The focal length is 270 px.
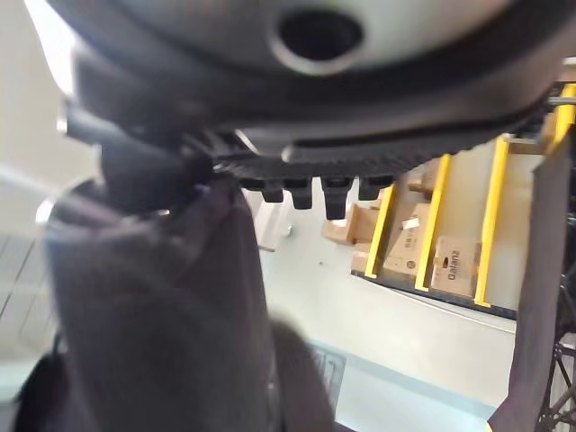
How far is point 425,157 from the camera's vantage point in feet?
0.213

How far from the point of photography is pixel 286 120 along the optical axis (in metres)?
0.054

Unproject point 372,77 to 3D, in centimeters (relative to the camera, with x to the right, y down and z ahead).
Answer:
(1.4, -2.6, 5.0)

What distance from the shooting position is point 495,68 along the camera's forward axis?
0.160ft

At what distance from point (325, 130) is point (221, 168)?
2.8 cm

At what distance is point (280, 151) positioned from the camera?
0.060m

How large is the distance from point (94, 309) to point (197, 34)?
5.2 cm

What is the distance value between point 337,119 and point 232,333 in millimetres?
51

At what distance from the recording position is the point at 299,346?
0.085m

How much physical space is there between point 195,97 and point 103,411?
65 millimetres

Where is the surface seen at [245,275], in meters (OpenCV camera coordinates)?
(-0.011, 0.012, 0.061)

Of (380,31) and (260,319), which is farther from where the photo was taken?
(260,319)

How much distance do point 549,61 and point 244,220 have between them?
6.5 centimetres

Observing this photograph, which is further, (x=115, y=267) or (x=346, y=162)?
(x=346, y=162)

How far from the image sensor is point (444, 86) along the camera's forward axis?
0.051m

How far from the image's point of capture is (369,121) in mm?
55

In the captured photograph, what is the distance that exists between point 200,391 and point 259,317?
0.021 metres

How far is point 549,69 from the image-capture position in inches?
1.92

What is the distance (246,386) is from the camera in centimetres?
6.6

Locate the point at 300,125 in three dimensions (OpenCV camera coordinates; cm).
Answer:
(0.1, -1.9, 5.5)
